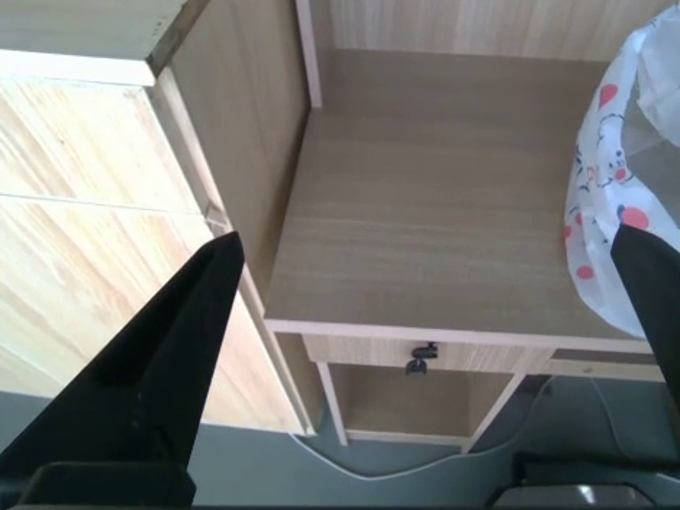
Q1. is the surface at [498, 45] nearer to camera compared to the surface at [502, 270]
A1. No.

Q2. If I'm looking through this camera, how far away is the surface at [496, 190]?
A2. 22.9 inches.

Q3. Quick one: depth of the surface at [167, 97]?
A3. 13.8 inches.

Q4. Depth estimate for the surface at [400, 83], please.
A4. 27.9 inches.

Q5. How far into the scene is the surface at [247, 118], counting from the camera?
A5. 19.1 inches.

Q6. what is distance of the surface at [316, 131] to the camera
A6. 25.7 inches.

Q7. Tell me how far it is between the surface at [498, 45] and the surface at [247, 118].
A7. 17.4 inches.

